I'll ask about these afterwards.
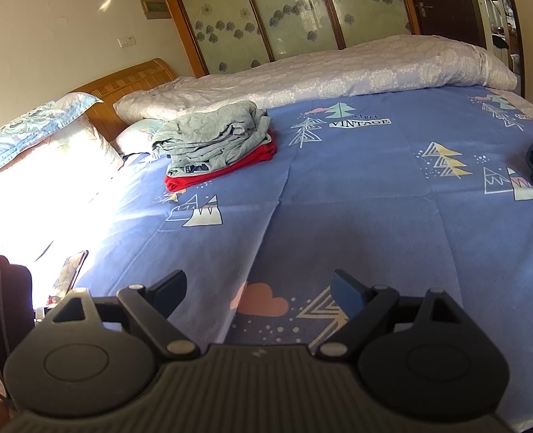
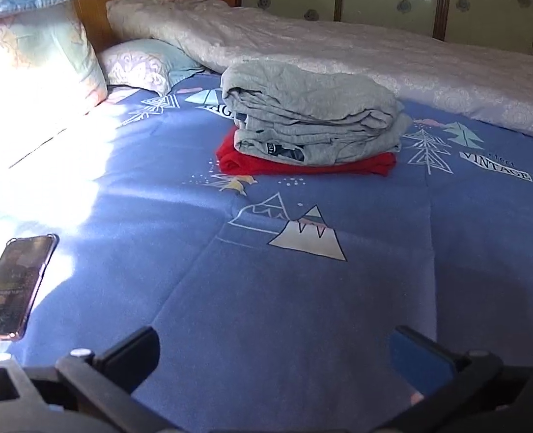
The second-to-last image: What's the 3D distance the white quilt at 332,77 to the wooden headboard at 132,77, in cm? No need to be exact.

132

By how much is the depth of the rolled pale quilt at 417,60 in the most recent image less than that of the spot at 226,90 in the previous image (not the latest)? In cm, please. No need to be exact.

25

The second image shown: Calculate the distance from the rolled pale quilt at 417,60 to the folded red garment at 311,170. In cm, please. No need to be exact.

75

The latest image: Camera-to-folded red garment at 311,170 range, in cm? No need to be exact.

54

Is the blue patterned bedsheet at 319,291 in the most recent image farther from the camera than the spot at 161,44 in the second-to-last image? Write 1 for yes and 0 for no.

0

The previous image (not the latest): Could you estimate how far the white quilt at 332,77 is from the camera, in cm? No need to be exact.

81

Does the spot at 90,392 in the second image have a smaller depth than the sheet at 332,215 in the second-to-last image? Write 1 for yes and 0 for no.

1

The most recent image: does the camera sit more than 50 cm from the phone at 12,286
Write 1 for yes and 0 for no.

0

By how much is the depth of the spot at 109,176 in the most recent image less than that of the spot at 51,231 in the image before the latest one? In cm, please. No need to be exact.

9

